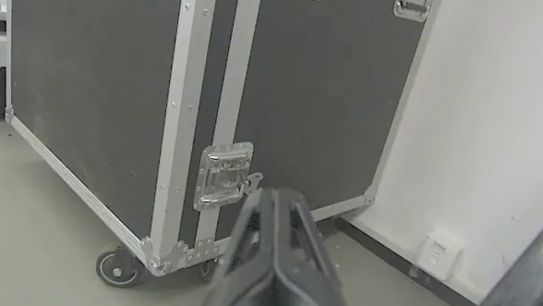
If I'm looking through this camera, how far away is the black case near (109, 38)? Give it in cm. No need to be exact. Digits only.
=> 88
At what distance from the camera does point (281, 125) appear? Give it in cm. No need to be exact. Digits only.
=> 91
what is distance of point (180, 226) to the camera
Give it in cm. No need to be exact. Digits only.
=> 83
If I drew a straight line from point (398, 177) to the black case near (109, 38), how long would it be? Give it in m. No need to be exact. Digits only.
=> 0.84
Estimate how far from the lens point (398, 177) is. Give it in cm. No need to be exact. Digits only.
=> 129
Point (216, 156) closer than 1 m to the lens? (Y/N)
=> Y.
